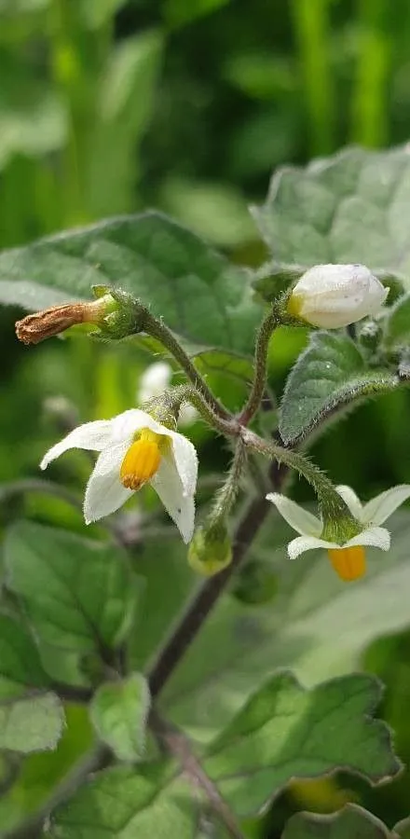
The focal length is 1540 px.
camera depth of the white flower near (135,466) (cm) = 9.5
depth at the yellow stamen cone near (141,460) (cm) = 9.5
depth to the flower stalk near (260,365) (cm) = 9.9
